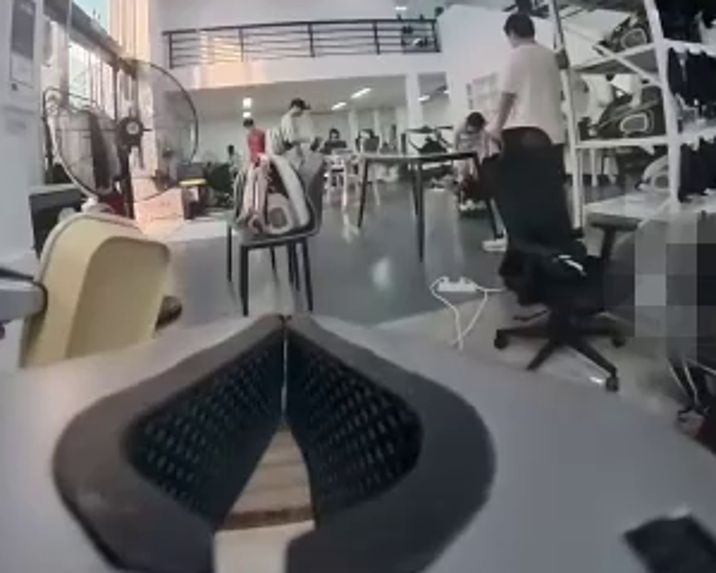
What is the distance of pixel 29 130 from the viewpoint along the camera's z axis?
1.724 meters

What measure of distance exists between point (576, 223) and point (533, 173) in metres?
0.476

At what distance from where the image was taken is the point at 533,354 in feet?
6.343

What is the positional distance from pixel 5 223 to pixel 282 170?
1.369 m

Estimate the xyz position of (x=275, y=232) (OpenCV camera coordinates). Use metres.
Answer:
(-0.409, -0.256, 1.787)

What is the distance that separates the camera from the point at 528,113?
84.14 inches

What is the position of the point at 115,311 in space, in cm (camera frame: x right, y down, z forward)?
(-19.2, 3.3, 26.5)

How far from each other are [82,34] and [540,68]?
458.9 centimetres

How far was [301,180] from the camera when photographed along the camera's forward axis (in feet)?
5.772

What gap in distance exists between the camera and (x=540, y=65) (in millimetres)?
2027

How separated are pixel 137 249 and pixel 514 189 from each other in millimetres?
1788

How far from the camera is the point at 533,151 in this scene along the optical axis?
172.3 cm

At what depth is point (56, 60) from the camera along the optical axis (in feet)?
7.458

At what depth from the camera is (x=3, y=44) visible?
1221 mm

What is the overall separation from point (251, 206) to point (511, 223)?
4.271ft

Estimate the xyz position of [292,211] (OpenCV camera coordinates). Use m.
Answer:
(-0.325, -0.366, 1.777)

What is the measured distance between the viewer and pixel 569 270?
1.605m
